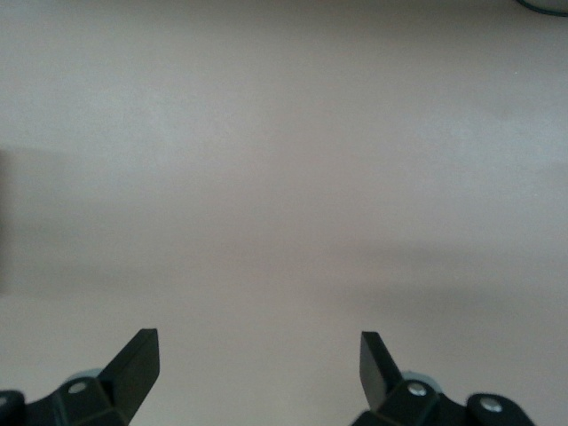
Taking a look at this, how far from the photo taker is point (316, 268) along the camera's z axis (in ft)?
1.852

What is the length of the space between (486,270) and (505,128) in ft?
0.749

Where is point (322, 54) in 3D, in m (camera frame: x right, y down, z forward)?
(0.056, -0.246, 0.526)

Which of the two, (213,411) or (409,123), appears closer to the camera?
(409,123)

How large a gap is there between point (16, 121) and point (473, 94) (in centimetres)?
72.5

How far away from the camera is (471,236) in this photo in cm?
55.3

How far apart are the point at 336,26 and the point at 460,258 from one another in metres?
0.416

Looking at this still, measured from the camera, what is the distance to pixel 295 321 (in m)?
0.576

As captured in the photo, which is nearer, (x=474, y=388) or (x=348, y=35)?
(x=348, y=35)

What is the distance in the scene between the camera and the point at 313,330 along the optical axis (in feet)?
1.892

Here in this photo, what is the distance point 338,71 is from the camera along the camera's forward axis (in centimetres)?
52.8

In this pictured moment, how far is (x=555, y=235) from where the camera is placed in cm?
54.9

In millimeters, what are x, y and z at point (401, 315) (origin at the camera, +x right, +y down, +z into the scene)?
(192, 169, 570)

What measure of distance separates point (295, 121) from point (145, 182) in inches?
10.31

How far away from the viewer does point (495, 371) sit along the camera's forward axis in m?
0.577

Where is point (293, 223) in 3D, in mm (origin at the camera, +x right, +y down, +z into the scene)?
(11, 14, 557)

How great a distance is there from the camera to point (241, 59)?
0.529 m

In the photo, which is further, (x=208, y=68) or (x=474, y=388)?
(x=474, y=388)

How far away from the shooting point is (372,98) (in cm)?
53.2

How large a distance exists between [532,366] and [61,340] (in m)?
0.805

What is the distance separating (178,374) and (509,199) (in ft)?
2.044
